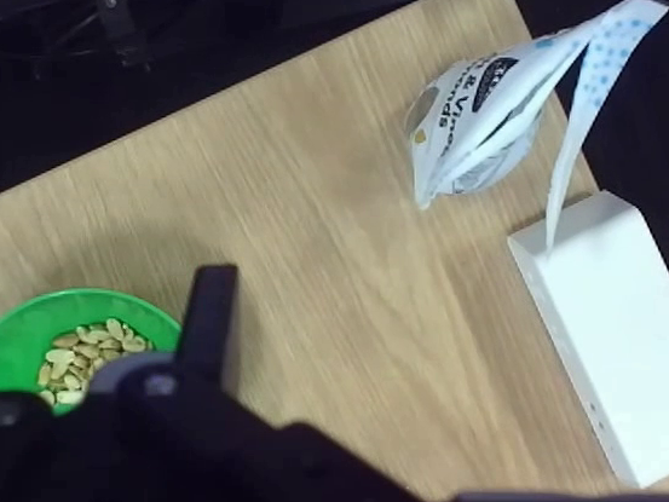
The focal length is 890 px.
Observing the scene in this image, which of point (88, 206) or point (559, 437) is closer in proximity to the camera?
point (88, 206)

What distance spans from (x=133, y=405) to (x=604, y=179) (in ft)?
4.515

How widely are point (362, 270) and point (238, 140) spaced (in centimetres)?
12.4

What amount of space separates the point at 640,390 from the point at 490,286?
0.387 feet

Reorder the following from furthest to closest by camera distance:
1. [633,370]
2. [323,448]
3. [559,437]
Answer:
1. [559,437]
2. [633,370]
3. [323,448]

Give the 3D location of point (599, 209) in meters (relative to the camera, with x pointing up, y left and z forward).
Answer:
(0.028, -0.176, 0.591)

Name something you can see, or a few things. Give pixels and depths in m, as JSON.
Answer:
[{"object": "white box", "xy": [630, 346], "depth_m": 0.585}]

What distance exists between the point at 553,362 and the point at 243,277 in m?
0.226

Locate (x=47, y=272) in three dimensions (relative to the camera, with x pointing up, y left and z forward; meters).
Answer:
(-0.014, 0.193, 0.598)

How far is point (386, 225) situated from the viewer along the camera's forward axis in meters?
0.617

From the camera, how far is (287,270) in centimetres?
61.3

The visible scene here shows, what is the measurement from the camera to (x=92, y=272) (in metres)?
0.600

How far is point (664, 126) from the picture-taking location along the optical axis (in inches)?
55.28

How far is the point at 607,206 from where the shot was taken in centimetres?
59.3

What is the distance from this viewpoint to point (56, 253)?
0.597 metres

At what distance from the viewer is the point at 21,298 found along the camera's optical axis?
597mm

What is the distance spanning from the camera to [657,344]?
0.586 metres

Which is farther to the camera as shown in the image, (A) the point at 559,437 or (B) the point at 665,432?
(A) the point at 559,437
